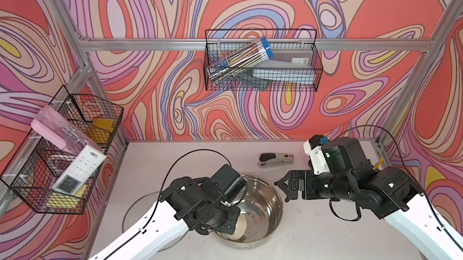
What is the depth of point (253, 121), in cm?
119.2
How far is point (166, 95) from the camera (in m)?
1.08
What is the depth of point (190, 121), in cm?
118.3
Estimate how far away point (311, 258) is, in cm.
88.9
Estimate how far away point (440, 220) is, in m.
0.43
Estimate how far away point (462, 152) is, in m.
0.81
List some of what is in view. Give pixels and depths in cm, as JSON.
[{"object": "yellow object in basket", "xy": [100, 130], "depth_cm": 79.0}, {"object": "white box in basket", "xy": [292, 65], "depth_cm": 90.0}, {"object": "grey black stapler", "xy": [266, 160], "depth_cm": 110.3}, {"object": "pink case", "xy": [68, 134], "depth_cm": 73.4}, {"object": "white calculator device", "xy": [72, 180], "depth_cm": 70.4}, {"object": "pack of pencils", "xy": [260, 51], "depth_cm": 79.1}]
